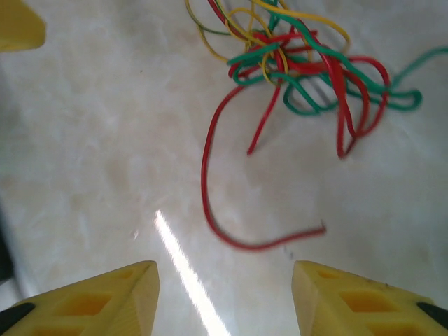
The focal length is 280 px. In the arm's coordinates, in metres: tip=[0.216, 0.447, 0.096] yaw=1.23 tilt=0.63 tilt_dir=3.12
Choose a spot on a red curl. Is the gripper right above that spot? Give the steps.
Red curl: pixel (225, 238)
Where the gripper would land: (254, 244)
Gap right in the image ≈ -0.018 m
Gap up in the image ≈ 0.004 m
Image right, in the arm's axes = (cos(yaw), sin(yaw)) = (cos(1.23), sin(1.23)) = (0.334, 0.942)
Image up, in the arm's axes = (-sin(yaw), cos(yaw)) = (-0.942, 0.334)
Move = gap right × image right + gap up × image up = -0.018 × (0.334, 0.942) + 0.004 × (-0.942, 0.334) = (-0.010, -0.016) m
New position = tip + move = (0.216, 0.447) + (-0.010, -0.016) = (0.206, 0.431) m
Distance to move = √((-0.010)² + (-0.016)²) = 0.019 m
Lined up (within 0.02 m)? 0.019 < 0.02, so yes
